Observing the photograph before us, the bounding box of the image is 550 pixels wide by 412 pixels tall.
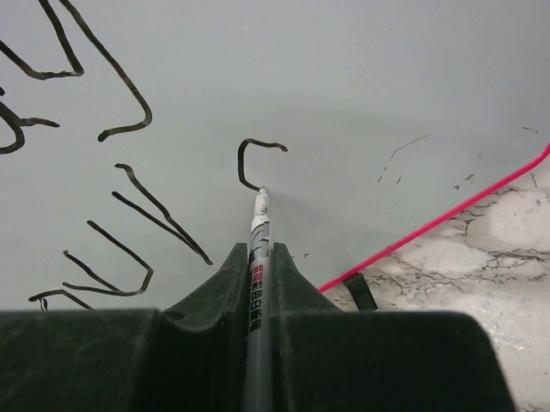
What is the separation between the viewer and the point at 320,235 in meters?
0.218

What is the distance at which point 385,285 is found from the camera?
252 mm

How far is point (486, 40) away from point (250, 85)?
0.412 feet

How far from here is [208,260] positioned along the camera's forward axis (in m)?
0.209

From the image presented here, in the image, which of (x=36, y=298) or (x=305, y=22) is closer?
(x=305, y=22)

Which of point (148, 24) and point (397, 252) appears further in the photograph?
point (397, 252)

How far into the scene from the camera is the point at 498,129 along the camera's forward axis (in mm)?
206

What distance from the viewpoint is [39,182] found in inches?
6.32

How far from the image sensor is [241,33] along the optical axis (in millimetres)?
146

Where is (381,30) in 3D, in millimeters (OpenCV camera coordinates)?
(50, -84, 158)

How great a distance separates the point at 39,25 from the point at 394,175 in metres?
0.188

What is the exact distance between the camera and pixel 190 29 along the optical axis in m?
0.141

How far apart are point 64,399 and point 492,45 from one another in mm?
222

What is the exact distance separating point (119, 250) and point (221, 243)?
0.057 m

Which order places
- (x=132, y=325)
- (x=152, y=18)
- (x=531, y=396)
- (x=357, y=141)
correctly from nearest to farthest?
(x=132, y=325) → (x=152, y=18) → (x=357, y=141) → (x=531, y=396)

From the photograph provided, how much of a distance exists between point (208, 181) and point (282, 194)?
0.043 metres

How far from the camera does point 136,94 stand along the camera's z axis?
0.150 metres

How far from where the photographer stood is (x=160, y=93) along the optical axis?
151mm

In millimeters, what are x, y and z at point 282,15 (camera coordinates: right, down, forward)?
(2, -84, 145)

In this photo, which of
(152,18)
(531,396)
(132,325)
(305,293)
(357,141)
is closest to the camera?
(132,325)

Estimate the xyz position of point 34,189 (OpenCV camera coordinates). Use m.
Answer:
(-0.118, -0.009, 0.162)

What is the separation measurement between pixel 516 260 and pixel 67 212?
283 millimetres

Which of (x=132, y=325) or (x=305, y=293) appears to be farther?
(x=305, y=293)
